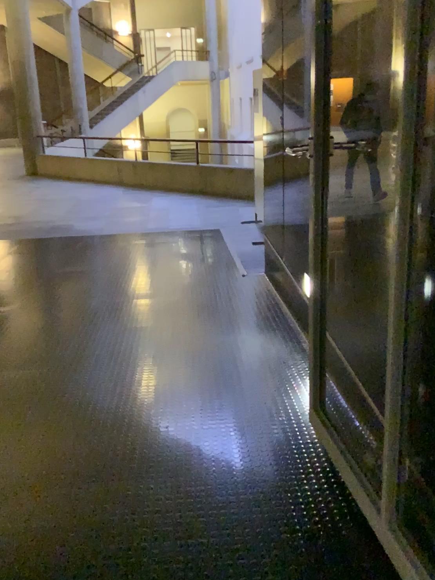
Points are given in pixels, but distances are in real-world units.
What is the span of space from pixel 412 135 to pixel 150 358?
2.29 meters

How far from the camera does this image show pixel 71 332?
12.5ft

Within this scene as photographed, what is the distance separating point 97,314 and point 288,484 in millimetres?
2239

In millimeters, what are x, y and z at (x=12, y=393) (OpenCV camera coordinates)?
(-989, 500, 2982)

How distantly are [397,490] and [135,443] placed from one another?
1125mm

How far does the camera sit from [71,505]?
206 cm

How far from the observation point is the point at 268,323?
3.88 m

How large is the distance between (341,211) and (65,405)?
1548mm

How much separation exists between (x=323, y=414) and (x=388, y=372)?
0.76m

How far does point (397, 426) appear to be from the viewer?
1.63 meters

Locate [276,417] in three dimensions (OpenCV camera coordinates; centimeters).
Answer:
(25, 54, 266)

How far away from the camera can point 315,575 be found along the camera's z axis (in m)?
1.71

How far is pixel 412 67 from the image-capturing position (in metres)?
1.36

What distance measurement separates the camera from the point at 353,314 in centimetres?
286

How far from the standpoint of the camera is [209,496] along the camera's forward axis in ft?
6.87

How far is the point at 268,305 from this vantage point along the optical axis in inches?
165

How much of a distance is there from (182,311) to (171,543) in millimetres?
2346

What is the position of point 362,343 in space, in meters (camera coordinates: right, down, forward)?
(0.64, 0.24, 2.79)
